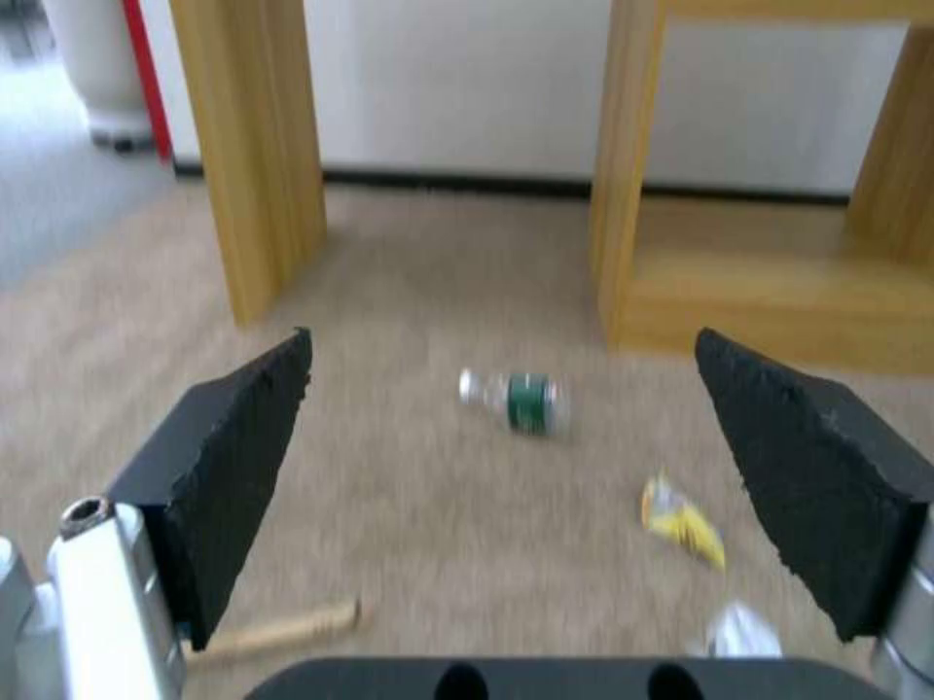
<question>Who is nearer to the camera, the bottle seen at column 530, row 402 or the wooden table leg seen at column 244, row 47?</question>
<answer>That's the bottle.</answer>
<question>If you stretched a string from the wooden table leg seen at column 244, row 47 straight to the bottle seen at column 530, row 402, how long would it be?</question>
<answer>Somewhere around 64 centimetres.</answer>
